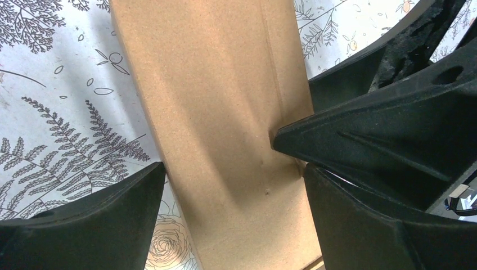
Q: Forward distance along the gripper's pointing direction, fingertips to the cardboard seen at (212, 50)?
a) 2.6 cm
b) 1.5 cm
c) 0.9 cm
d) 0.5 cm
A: a)
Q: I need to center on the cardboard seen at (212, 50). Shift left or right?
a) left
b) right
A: a)
